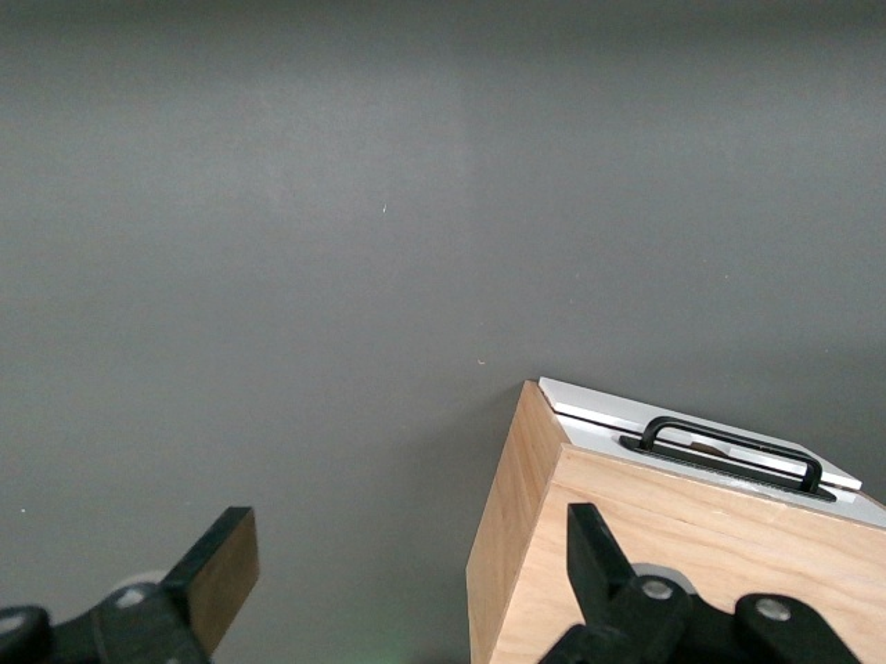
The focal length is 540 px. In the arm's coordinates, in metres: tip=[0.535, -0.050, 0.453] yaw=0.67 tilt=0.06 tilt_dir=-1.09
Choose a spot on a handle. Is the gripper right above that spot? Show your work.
Handle: pixel (641, 443)
Spot straight below the gripper: (443, 333)
Gap right in the picture ≈ 0.176 m
Gap up in the picture ≈ -0.079 m
Picture right, in the arm's axes = (cos(yaw), sin(yaw)) = (cos(0.67), sin(0.67)) = (0.784, 0.621)
Picture up, in the arm's axes = (-sin(yaw), cos(yaw)) = (-0.621, 0.784)
Move = gap right × picture right + gap up × picture up = 0.176 × (0.784, 0.621) + (-0.079) × (-0.621, 0.784) = (0.187, 0.047) m
Goal = tip + move = (0.535, -0.050) + (0.187, 0.047) = (0.722, -0.003) m
Distance to move = √(0.187² + 0.047²) = 0.193 m
Lined up (within 0.02 m)? 0.193 ≥ 0.02, so no
